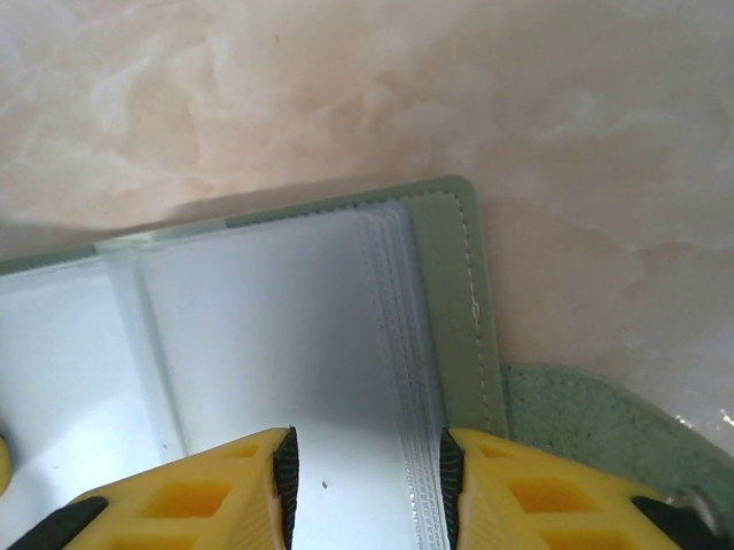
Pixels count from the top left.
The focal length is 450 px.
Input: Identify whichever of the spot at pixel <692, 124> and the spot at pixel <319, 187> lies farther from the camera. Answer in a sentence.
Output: It's the spot at pixel <319, 187>.
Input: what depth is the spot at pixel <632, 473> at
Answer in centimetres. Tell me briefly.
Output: Close to 9.4cm.
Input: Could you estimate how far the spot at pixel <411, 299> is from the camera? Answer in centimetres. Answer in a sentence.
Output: I'd estimate 10.1cm.
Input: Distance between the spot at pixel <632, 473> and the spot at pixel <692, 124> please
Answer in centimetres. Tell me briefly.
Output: About 7.0cm.
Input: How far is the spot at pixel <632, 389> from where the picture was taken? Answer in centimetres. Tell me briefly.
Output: About 9.2cm.
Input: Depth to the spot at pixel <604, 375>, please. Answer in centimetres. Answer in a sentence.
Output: I'd say 9.3cm.
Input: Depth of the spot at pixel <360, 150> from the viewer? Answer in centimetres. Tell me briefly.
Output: Depth: 9.9cm.
